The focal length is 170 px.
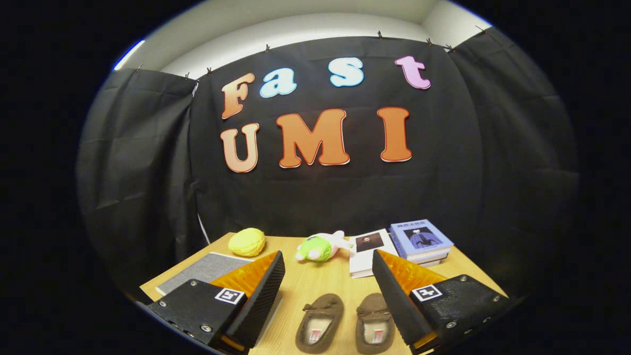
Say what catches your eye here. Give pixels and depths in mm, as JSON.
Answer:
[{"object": "wooden table", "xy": [307, 282], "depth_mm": 460}, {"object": "yellow lemon-shaped toy", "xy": [246, 242], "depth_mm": 635}, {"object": "white book", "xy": [367, 251], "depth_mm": 537}]

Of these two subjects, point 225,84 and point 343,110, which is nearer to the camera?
point 343,110

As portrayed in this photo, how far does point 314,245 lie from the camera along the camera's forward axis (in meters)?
0.546

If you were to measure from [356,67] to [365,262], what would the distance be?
41.43 inches

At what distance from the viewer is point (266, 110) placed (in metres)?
0.902

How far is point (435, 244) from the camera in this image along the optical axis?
396 millimetres

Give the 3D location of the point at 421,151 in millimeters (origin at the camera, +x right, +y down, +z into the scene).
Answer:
(528, -155, 747)

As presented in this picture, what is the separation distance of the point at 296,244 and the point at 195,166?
0.950 metres

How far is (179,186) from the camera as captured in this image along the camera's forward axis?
93.7 centimetres

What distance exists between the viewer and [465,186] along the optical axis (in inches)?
26.55

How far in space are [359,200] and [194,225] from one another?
113.9 centimetres

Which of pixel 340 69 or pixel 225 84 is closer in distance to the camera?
pixel 340 69

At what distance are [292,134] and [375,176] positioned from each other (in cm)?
48.7

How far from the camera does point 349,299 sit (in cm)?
35.4

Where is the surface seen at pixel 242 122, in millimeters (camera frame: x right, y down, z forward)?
(-452, -384, 952)

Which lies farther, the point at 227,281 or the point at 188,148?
the point at 188,148

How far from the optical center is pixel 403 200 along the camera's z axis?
2.615 ft

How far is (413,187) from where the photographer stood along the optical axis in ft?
2.557
